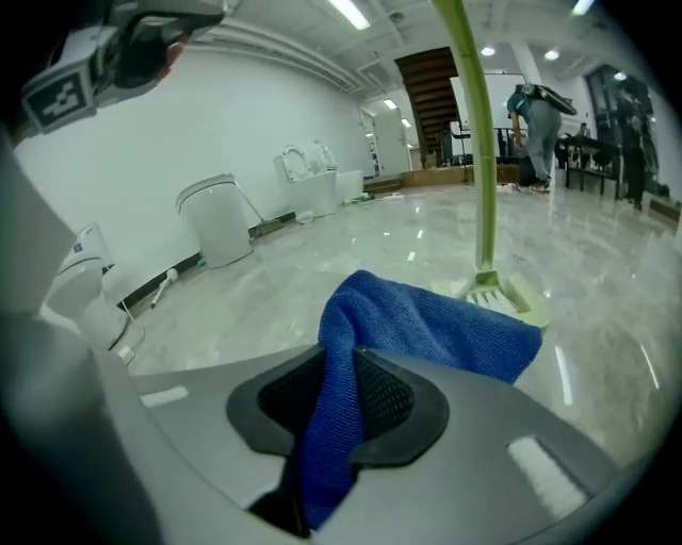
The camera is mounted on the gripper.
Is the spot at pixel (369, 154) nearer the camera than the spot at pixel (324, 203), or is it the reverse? The spot at pixel (324, 203).
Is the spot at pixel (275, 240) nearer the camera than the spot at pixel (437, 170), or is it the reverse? The spot at pixel (275, 240).
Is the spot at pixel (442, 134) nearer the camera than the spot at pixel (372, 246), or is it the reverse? The spot at pixel (372, 246).
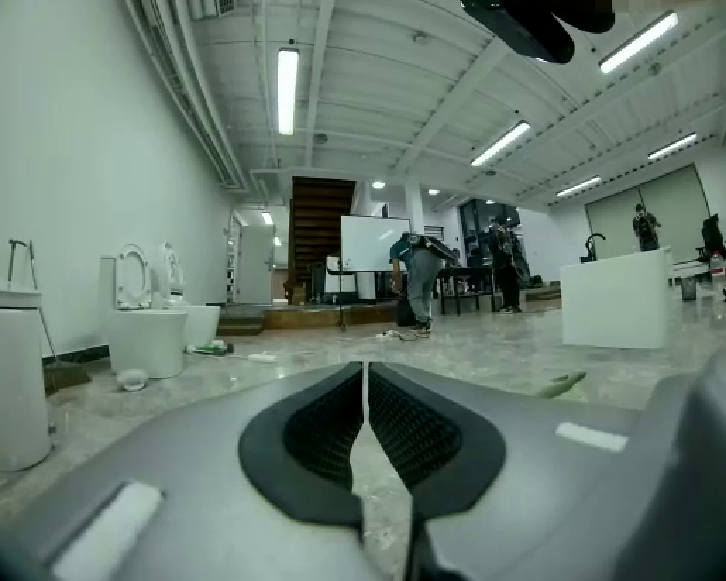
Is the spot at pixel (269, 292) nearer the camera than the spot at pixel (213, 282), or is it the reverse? The spot at pixel (213, 282).
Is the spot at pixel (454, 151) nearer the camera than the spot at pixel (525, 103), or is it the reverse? The spot at pixel (525, 103).
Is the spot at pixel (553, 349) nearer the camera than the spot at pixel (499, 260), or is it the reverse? The spot at pixel (553, 349).
